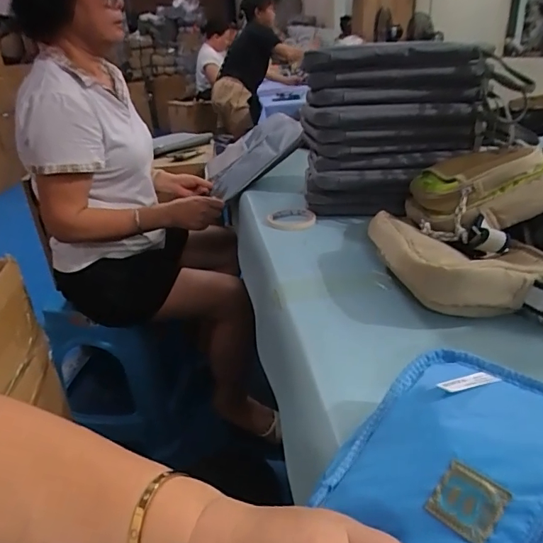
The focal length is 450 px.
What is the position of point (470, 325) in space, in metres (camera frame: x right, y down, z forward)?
(0.220, 0.060, 0.494)

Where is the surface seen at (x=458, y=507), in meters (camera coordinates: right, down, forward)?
(0.109, 0.137, 0.260)

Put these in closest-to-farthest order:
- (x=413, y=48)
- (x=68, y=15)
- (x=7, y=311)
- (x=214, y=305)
1. (x=413, y=48)
2. (x=7, y=311)
3. (x=68, y=15)
4. (x=214, y=305)

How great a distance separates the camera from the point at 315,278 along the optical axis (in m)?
0.617

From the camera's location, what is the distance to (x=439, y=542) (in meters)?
0.253

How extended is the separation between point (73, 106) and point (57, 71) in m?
0.074

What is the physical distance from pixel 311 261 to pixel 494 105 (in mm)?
383

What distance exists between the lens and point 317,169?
0.776m

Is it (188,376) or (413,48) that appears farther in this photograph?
(188,376)

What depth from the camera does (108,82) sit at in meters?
0.991

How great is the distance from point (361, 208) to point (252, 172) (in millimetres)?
332

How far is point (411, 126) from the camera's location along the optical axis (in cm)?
71.9

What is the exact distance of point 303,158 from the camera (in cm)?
103.9

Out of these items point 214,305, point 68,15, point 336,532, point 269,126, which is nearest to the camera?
point 336,532

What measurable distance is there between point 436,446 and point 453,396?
0.132 ft

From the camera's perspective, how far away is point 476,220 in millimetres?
532

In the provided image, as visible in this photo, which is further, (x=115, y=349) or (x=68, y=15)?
(x=115, y=349)

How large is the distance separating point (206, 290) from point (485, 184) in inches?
27.83

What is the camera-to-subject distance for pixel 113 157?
3.098 ft

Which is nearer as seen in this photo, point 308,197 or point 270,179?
point 308,197

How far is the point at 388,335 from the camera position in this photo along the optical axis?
1.663 ft

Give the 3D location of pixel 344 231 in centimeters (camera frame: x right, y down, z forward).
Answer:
(12.5, -6.8, 75.9)

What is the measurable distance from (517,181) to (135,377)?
3.365ft
